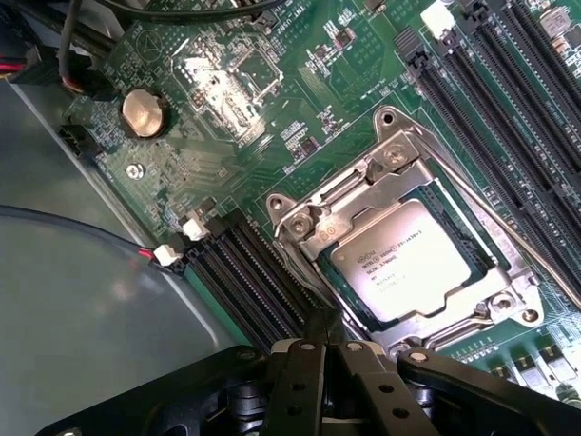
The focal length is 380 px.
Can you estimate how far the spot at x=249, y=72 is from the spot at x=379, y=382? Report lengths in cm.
12.2
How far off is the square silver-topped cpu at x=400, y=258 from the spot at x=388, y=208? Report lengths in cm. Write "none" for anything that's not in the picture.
2.0
